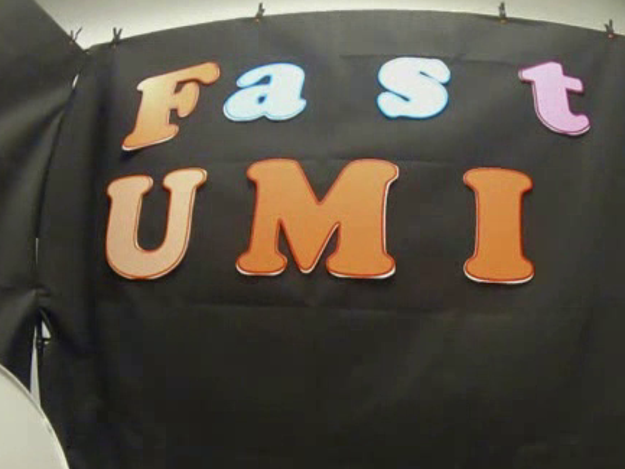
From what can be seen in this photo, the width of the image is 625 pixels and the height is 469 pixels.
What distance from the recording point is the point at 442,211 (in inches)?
42.61

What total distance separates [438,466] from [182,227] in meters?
0.943

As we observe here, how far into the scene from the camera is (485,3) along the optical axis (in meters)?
1.348

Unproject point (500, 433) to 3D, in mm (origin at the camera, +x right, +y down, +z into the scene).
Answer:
(410, 509, 890)

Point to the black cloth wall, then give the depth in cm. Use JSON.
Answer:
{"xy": [367, 396], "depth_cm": 98.6}

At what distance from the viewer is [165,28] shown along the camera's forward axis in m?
1.573

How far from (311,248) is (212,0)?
49.93 inches

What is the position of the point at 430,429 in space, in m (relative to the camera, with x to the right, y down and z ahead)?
(0.253, 0.497, 0.929)

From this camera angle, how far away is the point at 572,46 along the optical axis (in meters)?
1.185

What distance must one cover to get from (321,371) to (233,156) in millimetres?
687

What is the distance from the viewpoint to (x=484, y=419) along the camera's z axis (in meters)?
0.908

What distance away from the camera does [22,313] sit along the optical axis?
1235 mm

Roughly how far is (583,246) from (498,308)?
0.283m

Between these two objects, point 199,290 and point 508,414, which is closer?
point 508,414

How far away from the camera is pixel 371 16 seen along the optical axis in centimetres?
133.8

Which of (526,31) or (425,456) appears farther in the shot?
(526,31)

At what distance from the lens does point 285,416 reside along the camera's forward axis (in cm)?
102.1
